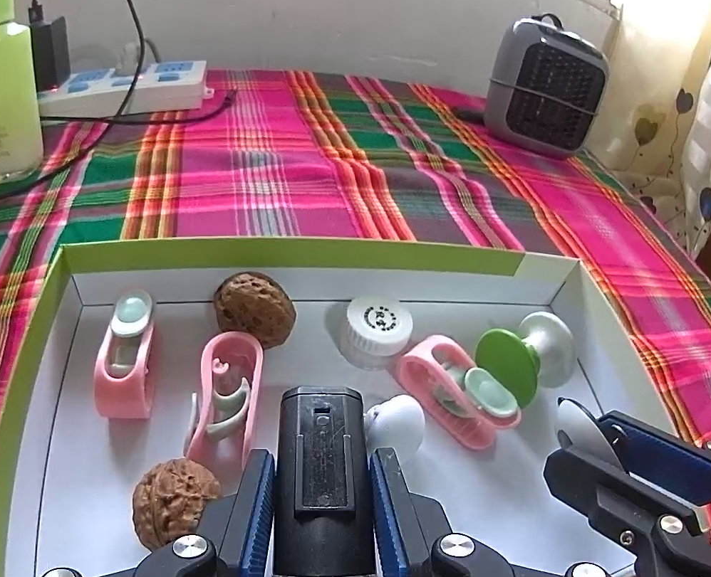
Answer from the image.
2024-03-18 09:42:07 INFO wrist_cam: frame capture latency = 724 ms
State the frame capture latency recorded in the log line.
The recorded frame capture latency is 724 ms.

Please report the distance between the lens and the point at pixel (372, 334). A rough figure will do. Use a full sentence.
The picture puts the point at pixel (372, 334) at a depth of 16 cm.

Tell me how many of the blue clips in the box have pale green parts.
The clips are pink, not blue; all three have pale green parts.

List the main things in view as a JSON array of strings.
["plaid tablecloth", "shallow box with a green rim", "walnuts", "pink clips with pale green parts", "round white ridged lid", "green-and-white spool-shaped object", "rounded white object", "black and blue gripper", "power strip", "black cable", "grey heater-like device", "curtain with a balloon-like pattern"]

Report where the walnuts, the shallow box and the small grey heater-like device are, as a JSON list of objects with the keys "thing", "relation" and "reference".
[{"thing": "walnuts", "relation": "in", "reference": "shallow box"}, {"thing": "shallow box", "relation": "on", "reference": "plaid tablecloth"}, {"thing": "small grey heater-like device", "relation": "on", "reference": "plaid tablecloth"}]

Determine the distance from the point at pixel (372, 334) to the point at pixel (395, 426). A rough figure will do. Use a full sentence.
Taking depth into account, the point at pixel (372, 334) and the point at pixel (395, 426) are 4 cm apart.

